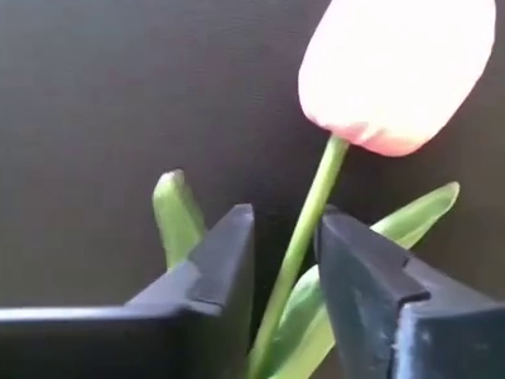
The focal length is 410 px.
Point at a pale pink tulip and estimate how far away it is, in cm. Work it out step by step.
Position in the image: (395, 44)
Opposite edges: (329, 7), (474, 86)
Size in pixels = sqrt((474 - 329)^2 + (86 - 7)^2) = 165 px
Real size: about 3.8 cm
Depth = focal length * real size / size in pixels = 410 * 3.8 / 165 = 9.4 cm
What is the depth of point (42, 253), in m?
0.13
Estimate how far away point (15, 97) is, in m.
0.13
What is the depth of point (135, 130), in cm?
12.1
